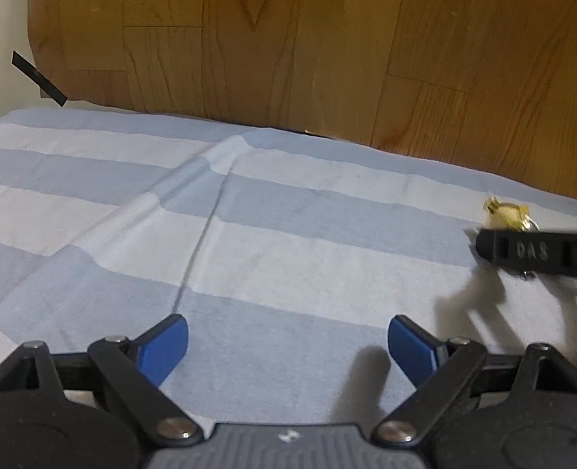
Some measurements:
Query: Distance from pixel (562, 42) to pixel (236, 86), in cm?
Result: 33.6 centimeters.
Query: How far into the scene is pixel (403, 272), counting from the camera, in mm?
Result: 202 millimeters.
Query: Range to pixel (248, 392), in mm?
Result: 137 millimeters.
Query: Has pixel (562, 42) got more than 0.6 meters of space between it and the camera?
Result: No.
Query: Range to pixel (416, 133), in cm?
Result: 35.4 centimeters.
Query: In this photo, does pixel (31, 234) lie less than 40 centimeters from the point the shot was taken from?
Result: Yes.
